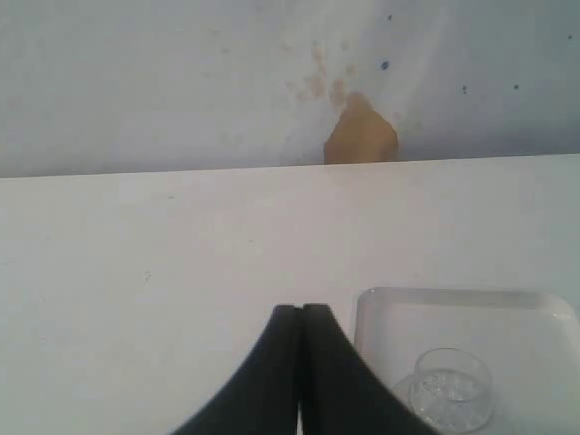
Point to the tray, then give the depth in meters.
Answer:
(455,301), 0.427 meters

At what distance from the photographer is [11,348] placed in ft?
1.425

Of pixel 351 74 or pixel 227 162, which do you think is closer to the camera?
pixel 351 74

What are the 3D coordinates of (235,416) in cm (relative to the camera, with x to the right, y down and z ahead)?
(-0.8, 2.8, 7.1)

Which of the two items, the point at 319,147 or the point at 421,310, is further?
the point at 319,147

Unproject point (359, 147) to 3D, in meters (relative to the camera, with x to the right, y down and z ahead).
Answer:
(0.104, -0.105, 0.731)

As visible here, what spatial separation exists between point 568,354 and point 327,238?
0.817 ft

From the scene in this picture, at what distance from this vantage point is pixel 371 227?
21.70 inches

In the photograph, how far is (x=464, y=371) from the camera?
0.360 metres

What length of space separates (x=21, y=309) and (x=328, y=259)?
11.84 inches

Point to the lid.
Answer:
(450, 388)

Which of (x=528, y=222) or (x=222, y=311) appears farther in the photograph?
(x=528, y=222)

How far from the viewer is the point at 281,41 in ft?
2.174

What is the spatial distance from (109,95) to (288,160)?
277mm

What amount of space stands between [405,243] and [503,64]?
0.318 metres

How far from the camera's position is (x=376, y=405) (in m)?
0.075

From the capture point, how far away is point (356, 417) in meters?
0.071

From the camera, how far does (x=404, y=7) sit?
0.632 metres

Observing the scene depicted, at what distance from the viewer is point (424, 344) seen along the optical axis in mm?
391
